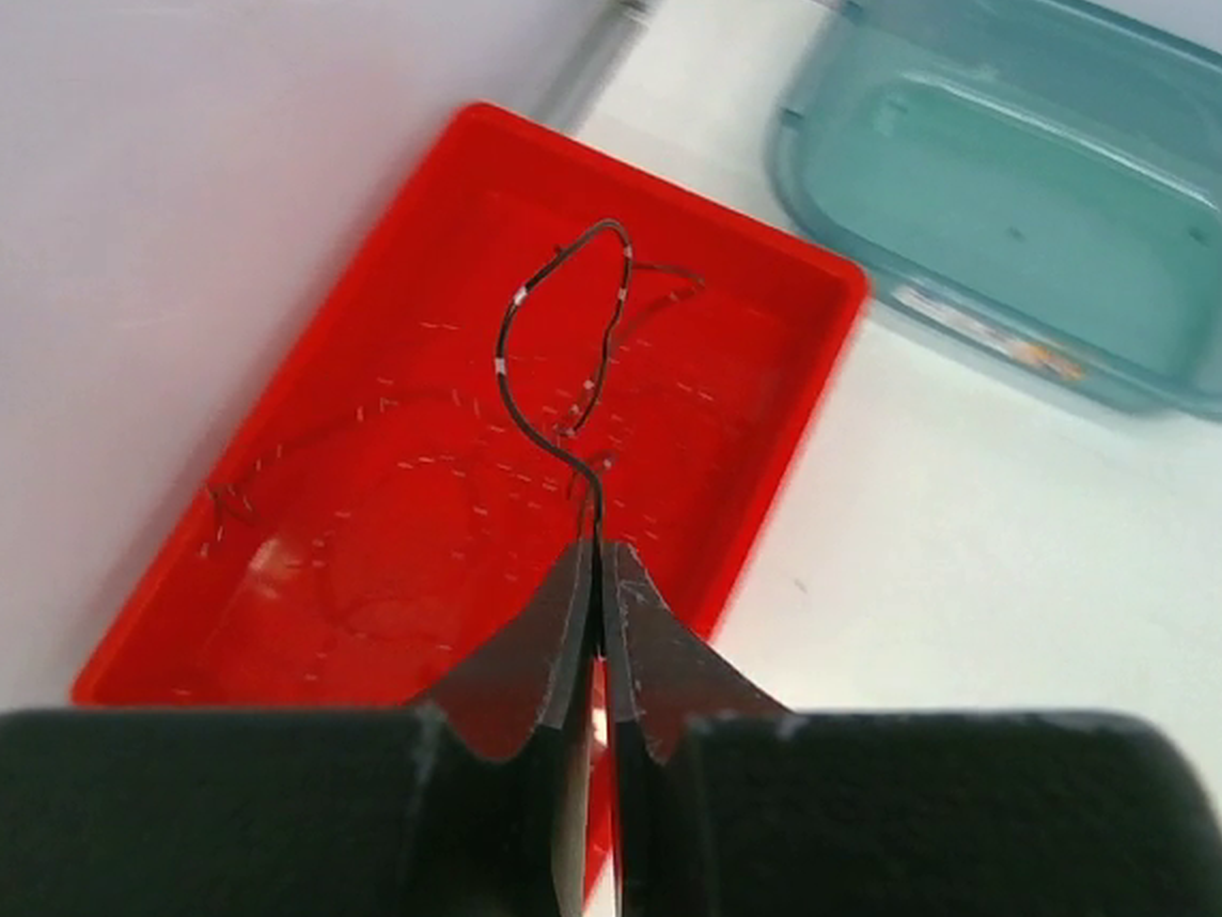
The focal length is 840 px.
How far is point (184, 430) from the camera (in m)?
0.47
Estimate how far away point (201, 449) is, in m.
0.49
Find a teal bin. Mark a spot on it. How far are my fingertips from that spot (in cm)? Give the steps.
Where the fingertips would meet: pixel (598, 559), depth ≈ 14.9 cm
Teal bin: pixel (1052, 176), depth ≈ 61.2 cm
Forward = object depth − fingertip depth = 61.2 − 14.9 = 46.3 cm
Right of the fingertips ≈ 32.9 cm
Down from the fingertips ≈ -22.8 cm
Total distance = √(forward² + right² + down²) = √(46.3² + 32.9² + (-22.8)²) = 61.2 cm
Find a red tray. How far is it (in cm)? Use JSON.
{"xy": [377, 518], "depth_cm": 53.8}
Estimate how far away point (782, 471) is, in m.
0.48
